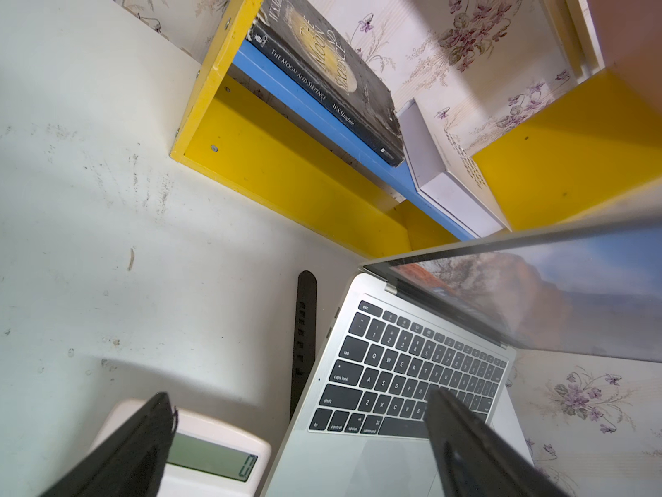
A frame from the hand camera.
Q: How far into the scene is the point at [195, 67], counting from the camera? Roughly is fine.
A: 40 centimeters
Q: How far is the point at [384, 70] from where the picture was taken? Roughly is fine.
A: 50 centimeters
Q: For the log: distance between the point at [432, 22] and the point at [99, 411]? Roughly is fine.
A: 61 centimeters
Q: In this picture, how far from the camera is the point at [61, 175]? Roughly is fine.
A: 22 centimeters
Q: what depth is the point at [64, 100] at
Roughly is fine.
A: 25 centimeters
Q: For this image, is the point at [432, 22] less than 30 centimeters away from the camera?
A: no
